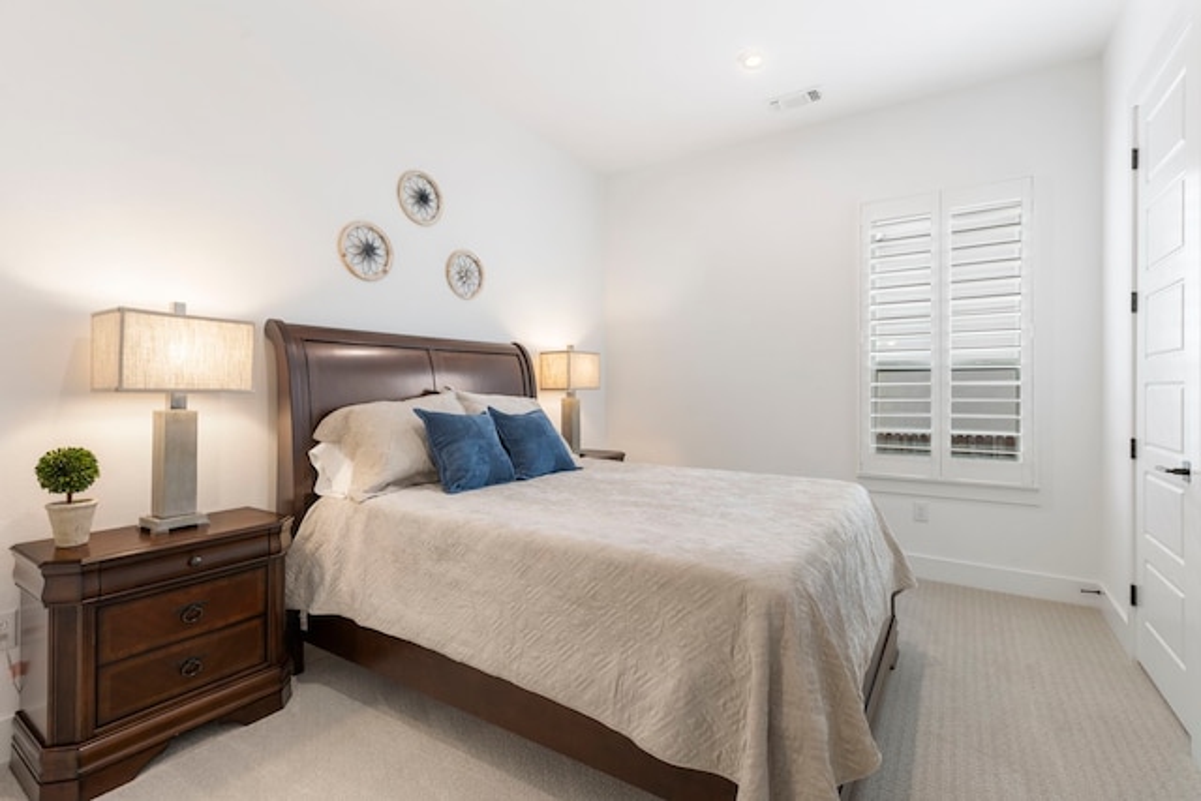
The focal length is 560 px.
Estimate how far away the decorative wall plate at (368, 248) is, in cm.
303.7
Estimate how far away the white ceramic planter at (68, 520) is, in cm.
178.2
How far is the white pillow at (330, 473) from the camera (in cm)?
250.2
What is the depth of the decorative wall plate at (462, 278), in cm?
363.1
